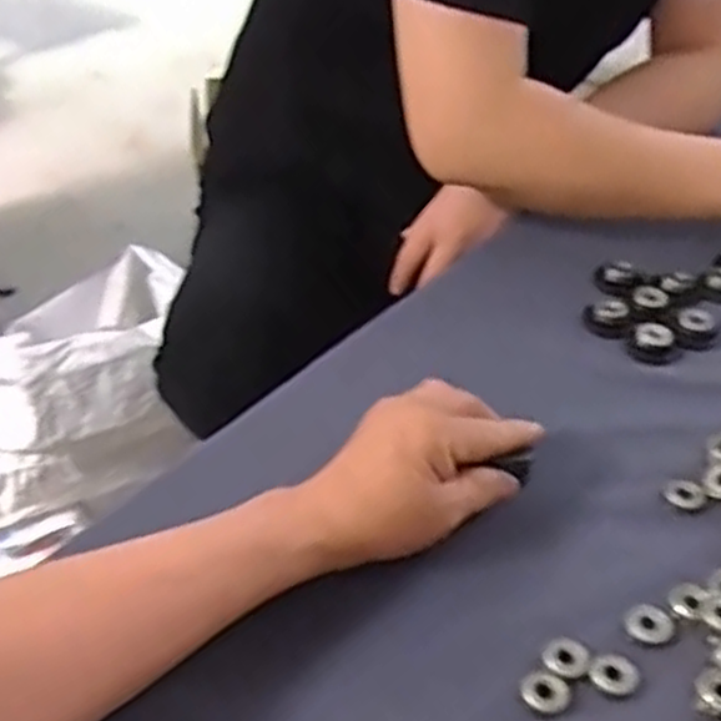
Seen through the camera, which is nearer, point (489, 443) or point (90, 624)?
point (90, 624)

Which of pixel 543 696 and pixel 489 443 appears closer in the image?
pixel 543 696

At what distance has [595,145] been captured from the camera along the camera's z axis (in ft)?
2.309

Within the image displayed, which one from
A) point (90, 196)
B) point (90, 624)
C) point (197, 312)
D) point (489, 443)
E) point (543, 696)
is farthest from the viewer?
point (90, 196)

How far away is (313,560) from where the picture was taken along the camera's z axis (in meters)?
0.440

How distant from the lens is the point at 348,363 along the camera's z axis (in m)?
0.625

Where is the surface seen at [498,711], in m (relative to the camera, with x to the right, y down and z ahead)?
(0.062, 0.159, 0.428)

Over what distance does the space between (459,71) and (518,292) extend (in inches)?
6.25

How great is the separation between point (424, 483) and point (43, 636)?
0.191 metres

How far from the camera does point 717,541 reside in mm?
516

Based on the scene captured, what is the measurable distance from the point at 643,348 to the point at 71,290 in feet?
2.830

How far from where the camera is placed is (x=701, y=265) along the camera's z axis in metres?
0.743

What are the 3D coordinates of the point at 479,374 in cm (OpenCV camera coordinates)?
(7.7, 1.0, 62.9)

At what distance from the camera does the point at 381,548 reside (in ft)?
1.500

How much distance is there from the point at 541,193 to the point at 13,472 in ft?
1.988

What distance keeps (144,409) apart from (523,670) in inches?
23.33

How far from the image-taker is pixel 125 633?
1.240ft

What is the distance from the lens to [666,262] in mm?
742

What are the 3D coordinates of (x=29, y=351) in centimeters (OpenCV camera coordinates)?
(-32.0, -0.9, 89.3)

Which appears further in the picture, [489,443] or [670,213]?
[670,213]

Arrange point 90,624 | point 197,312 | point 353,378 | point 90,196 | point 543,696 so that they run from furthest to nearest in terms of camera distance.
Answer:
point 90,196
point 197,312
point 353,378
point 543,696
point 90,624

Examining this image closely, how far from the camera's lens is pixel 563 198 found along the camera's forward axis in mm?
732

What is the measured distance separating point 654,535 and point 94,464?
0.626 metres
